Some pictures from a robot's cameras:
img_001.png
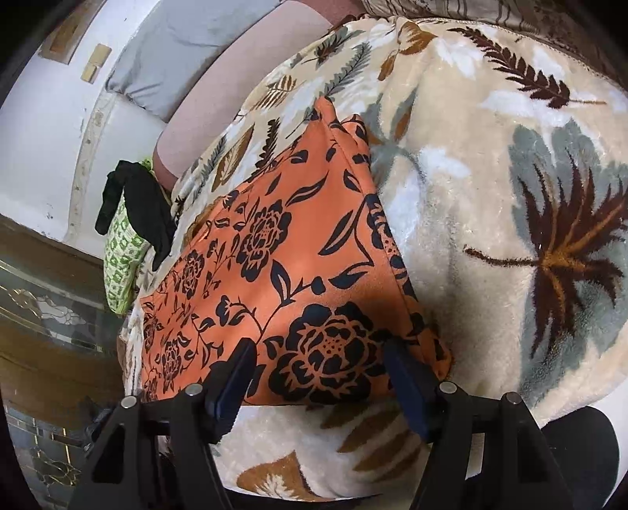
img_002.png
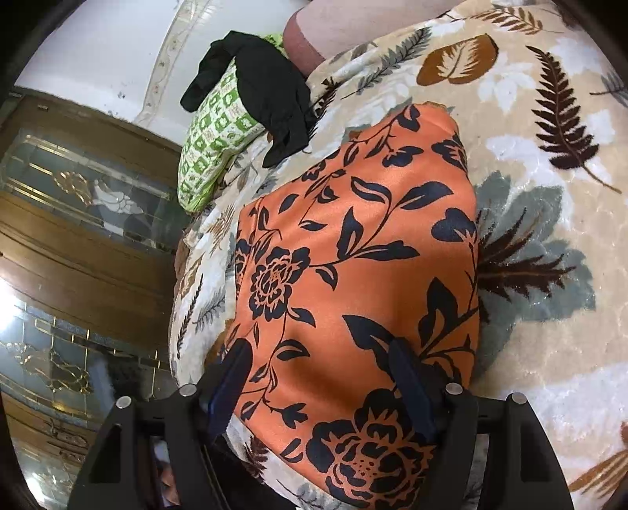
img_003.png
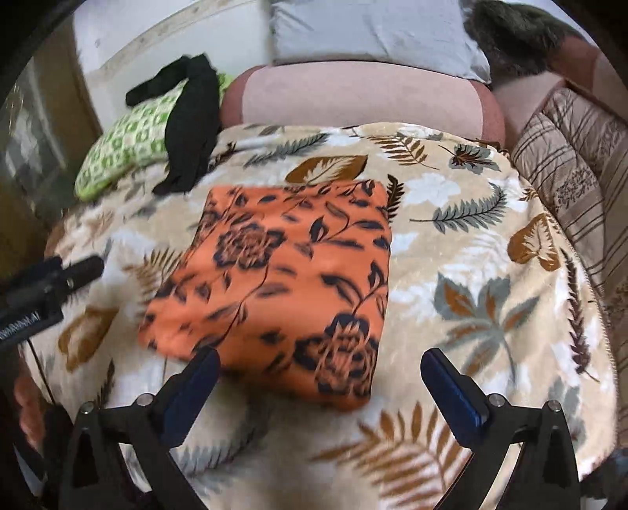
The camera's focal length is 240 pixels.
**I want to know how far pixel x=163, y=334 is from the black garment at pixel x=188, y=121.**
About 511 millimeters apart.

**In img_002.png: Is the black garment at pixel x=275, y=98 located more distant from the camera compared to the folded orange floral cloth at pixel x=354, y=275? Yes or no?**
Yes.

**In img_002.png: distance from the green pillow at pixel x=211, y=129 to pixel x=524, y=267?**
Straight line: 619 millimeters.

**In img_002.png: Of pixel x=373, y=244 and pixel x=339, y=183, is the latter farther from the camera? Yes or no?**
Yes.

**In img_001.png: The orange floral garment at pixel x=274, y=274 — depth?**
Looks like 170 millimeters.

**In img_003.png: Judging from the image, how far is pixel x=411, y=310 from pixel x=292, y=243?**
roughly 157 millimeters

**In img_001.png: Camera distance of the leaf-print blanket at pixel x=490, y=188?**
It's 103 millimeters away.

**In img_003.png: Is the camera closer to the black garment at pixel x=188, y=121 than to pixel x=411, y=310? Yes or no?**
No.

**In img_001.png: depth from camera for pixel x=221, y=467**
Maybe 178 millimeters.

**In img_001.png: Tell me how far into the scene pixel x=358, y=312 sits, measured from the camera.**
122 millimeters, roughly.

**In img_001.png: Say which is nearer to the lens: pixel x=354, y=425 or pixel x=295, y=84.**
Pixel x=354, y=425, it seems.

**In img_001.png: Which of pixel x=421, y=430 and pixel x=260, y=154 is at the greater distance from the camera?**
Pixel x=260, y=154 is farther.

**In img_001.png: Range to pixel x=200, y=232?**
Around 324 millimeters.

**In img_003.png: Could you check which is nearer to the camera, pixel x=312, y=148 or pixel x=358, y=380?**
The nearer one is pixel x=358, y=380.

